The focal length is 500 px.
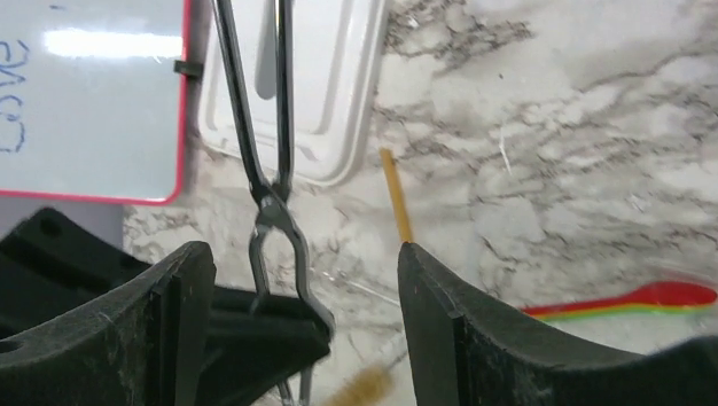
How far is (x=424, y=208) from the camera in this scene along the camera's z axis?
1.193ft

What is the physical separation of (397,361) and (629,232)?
0.187m

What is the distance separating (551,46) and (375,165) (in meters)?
0.148

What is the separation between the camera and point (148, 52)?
0.505 metres

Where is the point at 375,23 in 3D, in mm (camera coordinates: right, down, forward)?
(12, -136, 374)

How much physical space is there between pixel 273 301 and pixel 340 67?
25.6 centimetres

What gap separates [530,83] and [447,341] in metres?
0.261

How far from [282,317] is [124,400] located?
96 millimetres

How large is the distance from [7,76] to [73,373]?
559mm

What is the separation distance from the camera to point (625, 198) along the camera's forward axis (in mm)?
284

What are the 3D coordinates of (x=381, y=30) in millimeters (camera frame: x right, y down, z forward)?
(16, -131, 376)

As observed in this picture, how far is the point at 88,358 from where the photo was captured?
0.070 metres

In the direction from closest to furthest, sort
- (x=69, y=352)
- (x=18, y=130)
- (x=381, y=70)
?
(x=69, y=352), (x=381, y=70), (x=18, y=130)

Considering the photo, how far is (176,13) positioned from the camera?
0.504 metres

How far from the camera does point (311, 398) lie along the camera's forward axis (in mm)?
441

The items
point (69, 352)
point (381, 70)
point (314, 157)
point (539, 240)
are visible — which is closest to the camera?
point (69, 352)

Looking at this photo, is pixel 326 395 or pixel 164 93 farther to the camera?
pixel 164 93

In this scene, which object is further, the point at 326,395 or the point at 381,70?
the point at 326,395

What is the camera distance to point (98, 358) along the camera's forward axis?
7.2cm

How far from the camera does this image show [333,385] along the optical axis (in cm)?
42.5

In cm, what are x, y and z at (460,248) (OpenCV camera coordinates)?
(6.9, 3.1, 34.8)

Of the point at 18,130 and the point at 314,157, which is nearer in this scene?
the point at 314,157

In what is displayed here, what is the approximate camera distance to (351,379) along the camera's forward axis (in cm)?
41.2
